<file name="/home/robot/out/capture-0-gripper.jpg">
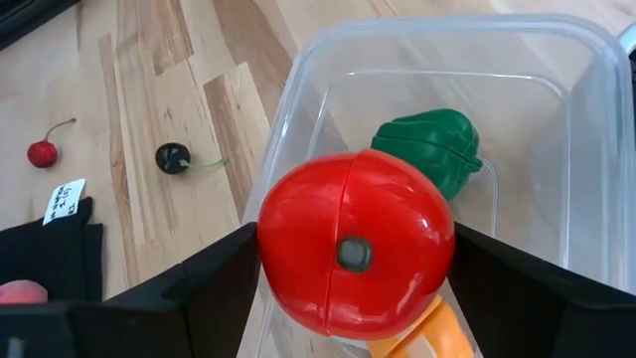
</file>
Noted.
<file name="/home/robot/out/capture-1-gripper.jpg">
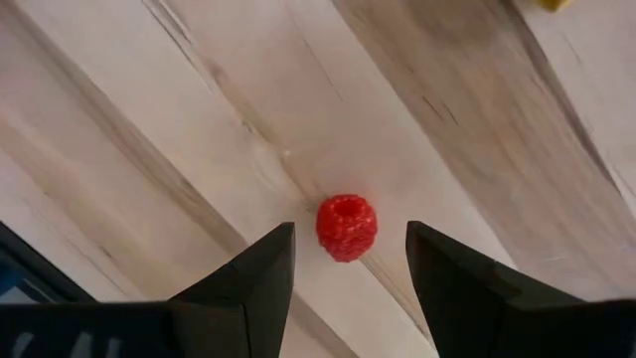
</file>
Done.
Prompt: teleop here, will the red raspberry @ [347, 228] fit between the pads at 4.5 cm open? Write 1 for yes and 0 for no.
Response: 1

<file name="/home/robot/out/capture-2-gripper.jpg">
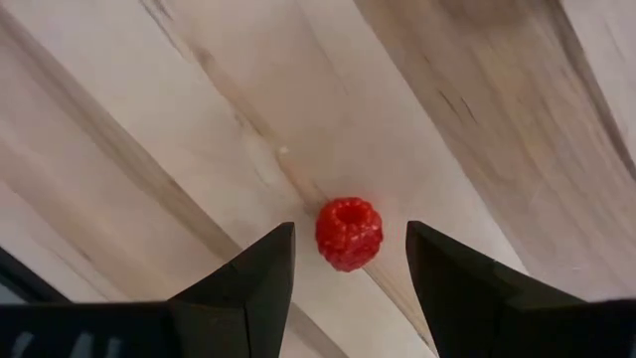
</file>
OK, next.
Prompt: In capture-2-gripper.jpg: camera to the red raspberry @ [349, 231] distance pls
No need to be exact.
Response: 11 cm.

